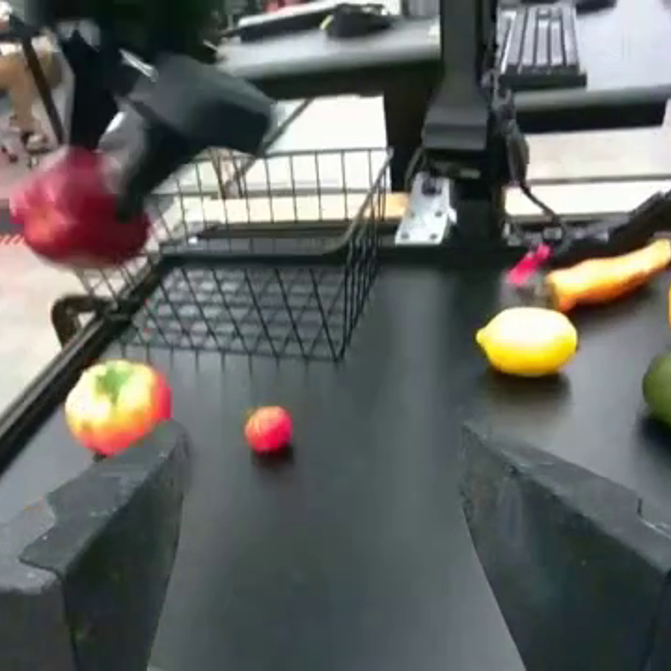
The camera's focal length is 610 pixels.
### Would the lemon at pixel (526, 338) make it through a 0.039m-wide passage? (yes/no)
no

### Could you tell me how far apart the red-orange tomato at pixel (120, 397) and the red pepper at pixel (66, 204) really are (meters)? Just the number.
0.172

### How far away from the viewer does the red pepper at pixel (66, 204) sit (meters)? Just the number.
0.325

